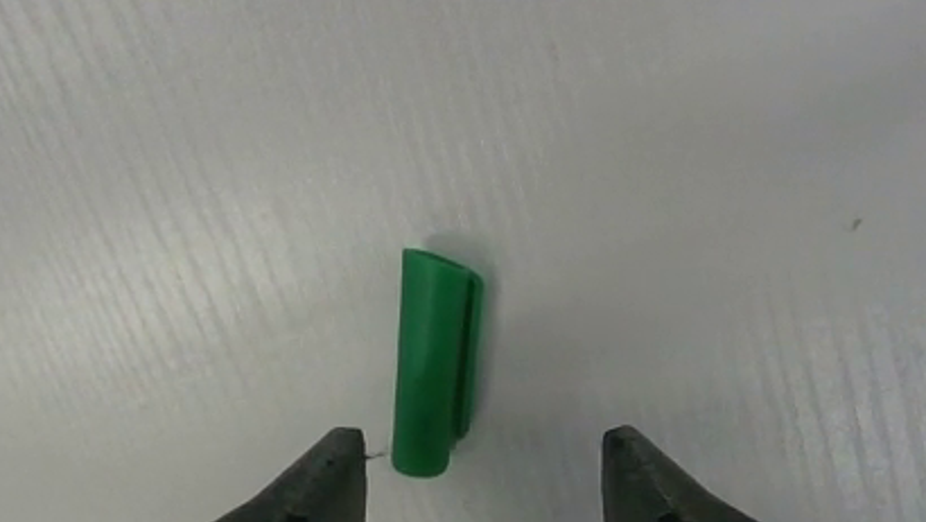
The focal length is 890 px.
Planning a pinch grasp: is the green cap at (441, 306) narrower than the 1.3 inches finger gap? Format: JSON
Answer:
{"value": true}
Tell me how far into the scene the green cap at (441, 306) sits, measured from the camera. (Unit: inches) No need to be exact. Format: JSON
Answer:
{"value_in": 6}
